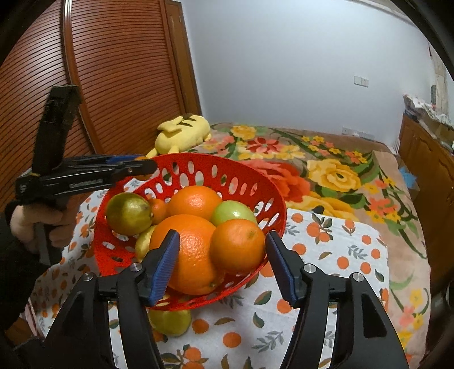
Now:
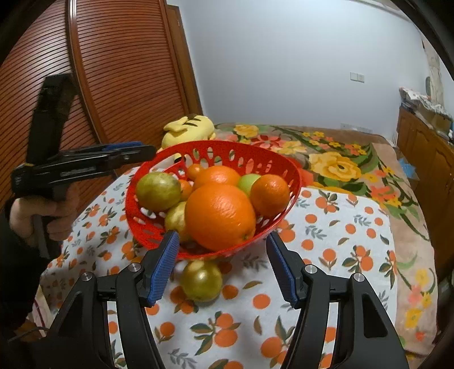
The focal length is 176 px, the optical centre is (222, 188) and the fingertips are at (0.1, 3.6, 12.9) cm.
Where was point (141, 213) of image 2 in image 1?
[112, 235]
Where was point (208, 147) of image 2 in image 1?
[189, 160]
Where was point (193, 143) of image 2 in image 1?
[172, 155]
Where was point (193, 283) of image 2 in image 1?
[160, 319]
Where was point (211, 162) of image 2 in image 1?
[192, 178]
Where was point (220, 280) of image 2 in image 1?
[188, 317]
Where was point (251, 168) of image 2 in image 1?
[235, 187]
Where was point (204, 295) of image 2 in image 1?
[171, 330]
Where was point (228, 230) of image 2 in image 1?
[189, 280]
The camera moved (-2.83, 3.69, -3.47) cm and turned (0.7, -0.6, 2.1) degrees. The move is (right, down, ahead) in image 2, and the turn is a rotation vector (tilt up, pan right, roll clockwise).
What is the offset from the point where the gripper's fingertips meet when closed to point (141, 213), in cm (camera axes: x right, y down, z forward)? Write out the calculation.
Same point in image 1: (112, 235)
Lens distortion: too large to triangulate
Estimated depth ≈ 23.2 cm
Right of the camera ≈ -11.7 cm
Down from the camera ≈ 3.6 cm
From the fingertips = (right, down, depth) - fingertips = (-11.7, 3.6, 23.2) - (0.1, 3.6, 12.9) = (-11.8, 0.0, 10.3) cm
Would the fingertips close on that exact spot? no
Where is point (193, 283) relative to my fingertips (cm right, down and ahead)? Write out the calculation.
Same point in image 1: (160, 319)
Lens distortion: too large to triangulate
Estimated depth ≈ 16.5 cm
Right of the camera ≈ -3.1 cm
Down from the camera ≈ 10.2 cm
From the fingertips = (right, down, depth) - fingertips = (-3.1, 10.2, 16.5) - (0.1, 3.6, 12.9) = (-3.2, 6.6, 3.6) cm
Would the fingertips close on that exact spot? no
